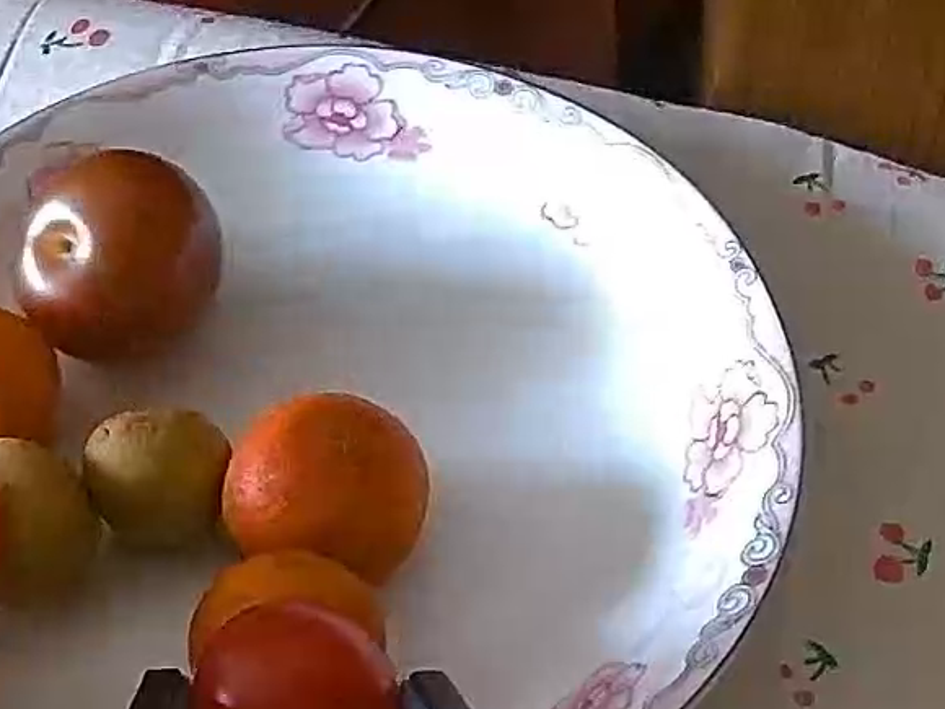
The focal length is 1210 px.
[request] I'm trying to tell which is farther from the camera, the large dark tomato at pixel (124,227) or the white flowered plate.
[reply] the white flowered plate
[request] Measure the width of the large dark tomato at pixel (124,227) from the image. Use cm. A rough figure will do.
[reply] 4cm
